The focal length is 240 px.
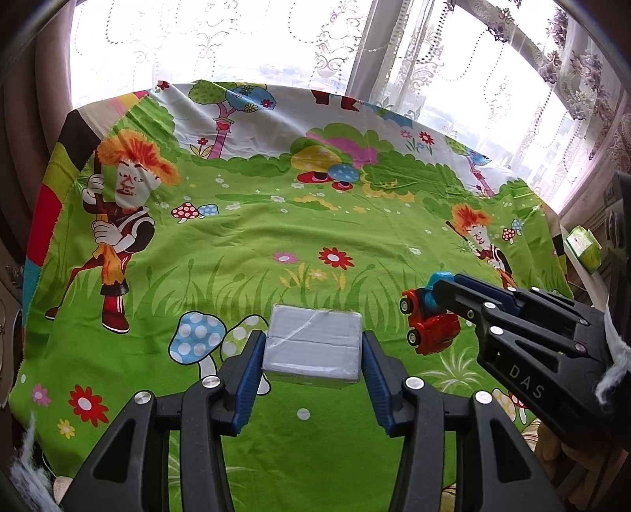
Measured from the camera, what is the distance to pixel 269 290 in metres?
0.23

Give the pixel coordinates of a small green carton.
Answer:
[584,246]

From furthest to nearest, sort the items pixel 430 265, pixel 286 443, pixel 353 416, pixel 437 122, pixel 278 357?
pixel 437 122 → pixel 430 265 → pixel 353 416 → pixel 286 443 → pixel 278 357

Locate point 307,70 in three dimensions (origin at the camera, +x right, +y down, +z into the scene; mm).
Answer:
(-9, -419, 375)

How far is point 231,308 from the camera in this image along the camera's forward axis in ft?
0.67

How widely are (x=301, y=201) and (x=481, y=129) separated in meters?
0.57

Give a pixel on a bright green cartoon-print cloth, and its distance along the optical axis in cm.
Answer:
[276,236], 27.9 cm

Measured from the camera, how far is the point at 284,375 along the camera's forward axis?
0.333 ft

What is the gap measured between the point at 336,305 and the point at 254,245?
0.363 feet

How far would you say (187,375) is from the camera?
0.512ft

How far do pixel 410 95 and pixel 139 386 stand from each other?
67.6 centimetres

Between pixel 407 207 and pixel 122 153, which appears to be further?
pixel 407 207

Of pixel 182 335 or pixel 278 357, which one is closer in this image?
pixel 278 357

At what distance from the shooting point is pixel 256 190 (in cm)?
33.3

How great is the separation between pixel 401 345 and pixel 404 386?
0.520ft

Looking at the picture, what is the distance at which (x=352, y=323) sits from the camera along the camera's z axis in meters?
0.11

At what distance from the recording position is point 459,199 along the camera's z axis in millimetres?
433

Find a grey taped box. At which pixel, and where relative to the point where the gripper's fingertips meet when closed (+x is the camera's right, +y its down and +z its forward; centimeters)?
(314,345), offset (0.1, -0.2, -2.5)

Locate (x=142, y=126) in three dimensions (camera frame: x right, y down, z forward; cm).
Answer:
(-23.0, -20.0, 22.7)

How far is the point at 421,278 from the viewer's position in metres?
0.29
